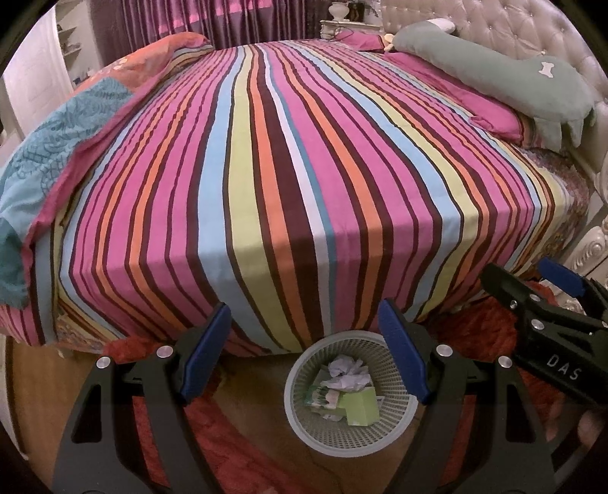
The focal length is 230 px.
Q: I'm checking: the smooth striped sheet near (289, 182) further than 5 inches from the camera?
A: Yes.
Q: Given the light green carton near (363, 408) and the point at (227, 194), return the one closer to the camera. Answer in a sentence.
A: I'd say the point at (227, 194).
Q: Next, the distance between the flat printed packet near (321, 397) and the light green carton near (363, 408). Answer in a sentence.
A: My estimate is 3.8 inches.
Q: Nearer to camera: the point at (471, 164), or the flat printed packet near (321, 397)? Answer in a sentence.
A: The point at (471, 164) is in front.
